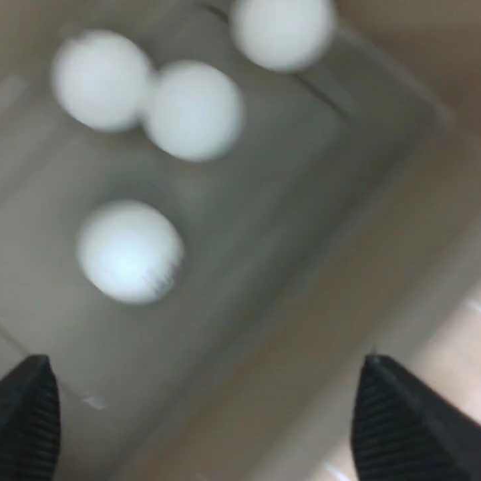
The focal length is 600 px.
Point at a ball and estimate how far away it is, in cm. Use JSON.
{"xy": [102, 65], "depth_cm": 25.0}
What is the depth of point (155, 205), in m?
0.274
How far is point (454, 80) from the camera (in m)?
0.269
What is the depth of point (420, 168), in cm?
27.1
